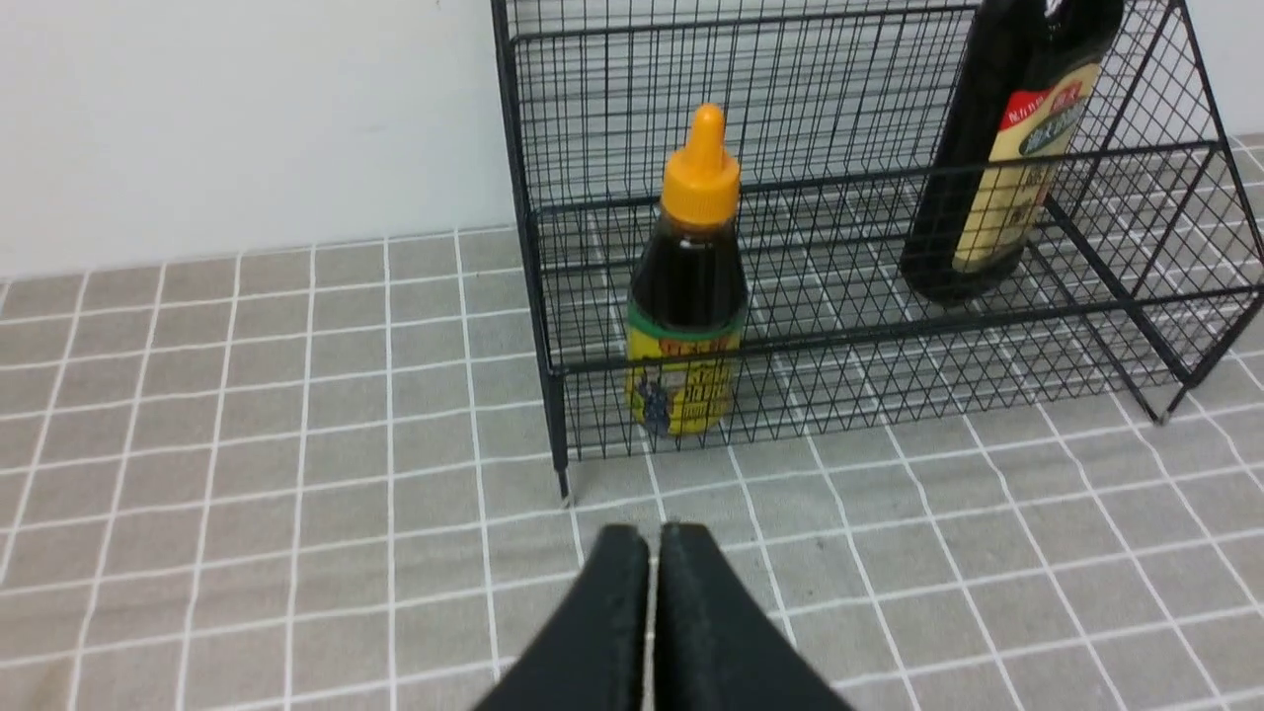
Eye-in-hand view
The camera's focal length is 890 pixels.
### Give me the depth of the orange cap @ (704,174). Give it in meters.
0.354 m

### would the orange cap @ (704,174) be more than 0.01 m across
Yes

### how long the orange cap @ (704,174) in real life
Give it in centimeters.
4.7 cm

